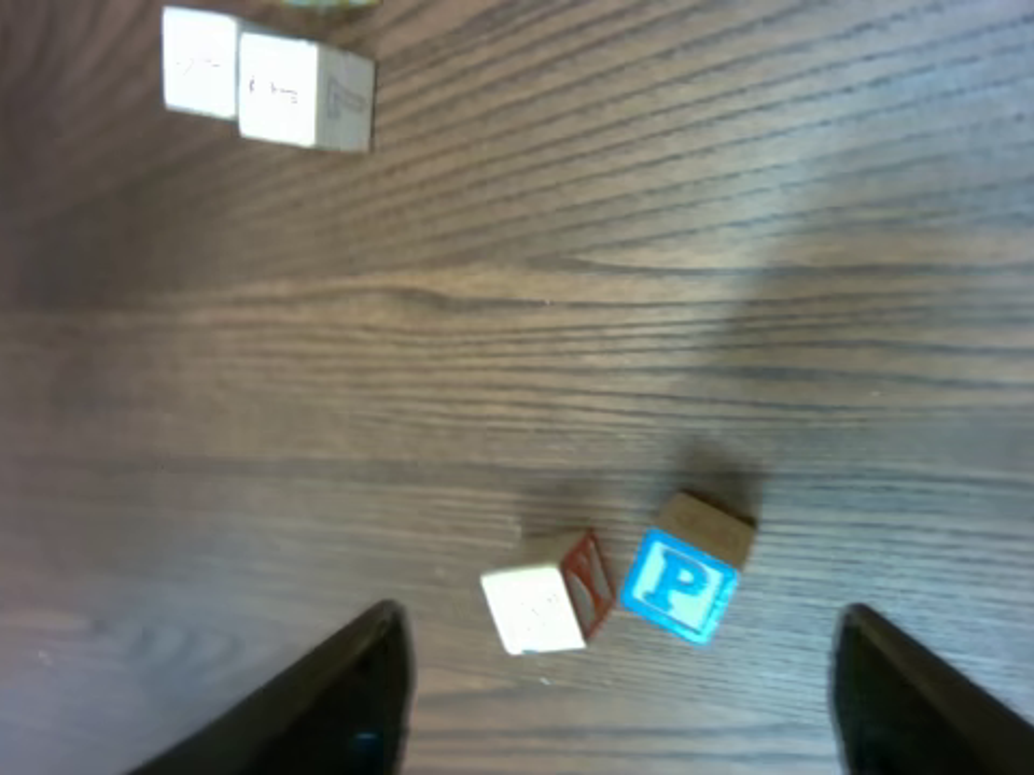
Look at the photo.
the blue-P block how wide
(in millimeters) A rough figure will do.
29 mm
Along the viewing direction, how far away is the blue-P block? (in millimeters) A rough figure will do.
204 mm
